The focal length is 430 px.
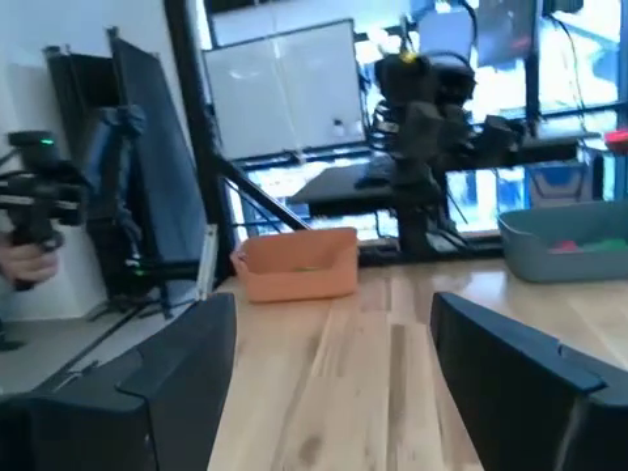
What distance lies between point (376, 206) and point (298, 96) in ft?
7.213

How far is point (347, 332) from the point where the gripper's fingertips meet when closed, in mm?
458

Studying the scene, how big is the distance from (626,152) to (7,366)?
3.483 m

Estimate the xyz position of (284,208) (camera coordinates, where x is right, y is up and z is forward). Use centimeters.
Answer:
(-5.7, 5.1, 82.0)

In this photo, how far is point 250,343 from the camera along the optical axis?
560 mm

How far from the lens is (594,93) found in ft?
10.201

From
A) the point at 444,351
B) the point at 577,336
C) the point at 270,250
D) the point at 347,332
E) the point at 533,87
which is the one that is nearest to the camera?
the point at 444,351

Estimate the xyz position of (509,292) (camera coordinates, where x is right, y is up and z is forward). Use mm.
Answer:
(271, -79, 600)

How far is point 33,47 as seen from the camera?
2.417 metres

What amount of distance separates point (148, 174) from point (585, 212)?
223.8 centimetres

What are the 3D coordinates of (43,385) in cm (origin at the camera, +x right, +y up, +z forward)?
(-137.4, -76.2, 209.8)

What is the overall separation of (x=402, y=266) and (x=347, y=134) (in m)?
2.505

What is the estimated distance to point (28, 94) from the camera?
7.802ft

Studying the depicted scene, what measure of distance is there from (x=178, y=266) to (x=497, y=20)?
1.065 meters

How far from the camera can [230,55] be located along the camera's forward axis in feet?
10.212

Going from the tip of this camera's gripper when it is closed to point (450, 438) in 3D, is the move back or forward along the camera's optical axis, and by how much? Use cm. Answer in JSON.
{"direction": "forward", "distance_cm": 24.7}

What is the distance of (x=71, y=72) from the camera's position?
2.424m

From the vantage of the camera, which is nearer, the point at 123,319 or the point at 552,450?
the point at 552,450

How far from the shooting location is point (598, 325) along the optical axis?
49.0cm

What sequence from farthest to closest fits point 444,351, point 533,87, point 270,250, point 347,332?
point 533,87, point 270,250, point 347,332, point 444,351

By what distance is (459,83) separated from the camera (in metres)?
0.503

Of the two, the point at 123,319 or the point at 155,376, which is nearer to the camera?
the point at 155,376

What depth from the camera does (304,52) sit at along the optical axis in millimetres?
3013

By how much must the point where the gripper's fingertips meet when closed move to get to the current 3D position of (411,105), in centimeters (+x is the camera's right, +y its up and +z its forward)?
(9.8, 15.9, 35.5)

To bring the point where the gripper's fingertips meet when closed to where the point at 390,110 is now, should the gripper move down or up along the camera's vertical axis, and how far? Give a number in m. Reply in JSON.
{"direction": "up", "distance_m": 0.160}

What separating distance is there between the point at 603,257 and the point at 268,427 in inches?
19.15
